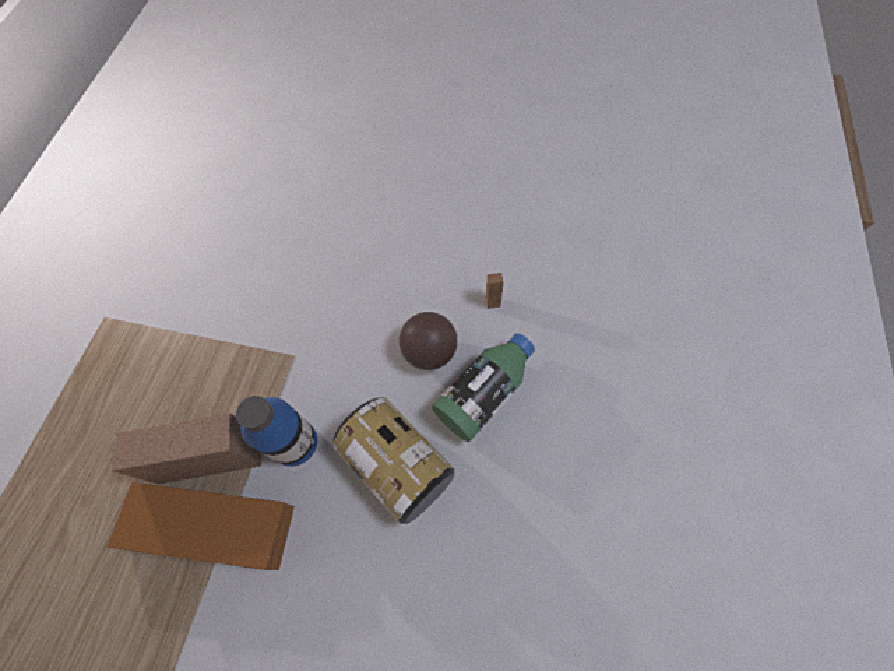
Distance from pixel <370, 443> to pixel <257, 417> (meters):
0.106
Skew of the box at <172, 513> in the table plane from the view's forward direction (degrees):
78
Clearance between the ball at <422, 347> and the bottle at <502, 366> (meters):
0.021
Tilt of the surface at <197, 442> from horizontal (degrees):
0
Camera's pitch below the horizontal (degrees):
65
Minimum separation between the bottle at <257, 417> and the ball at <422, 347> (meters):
0.125
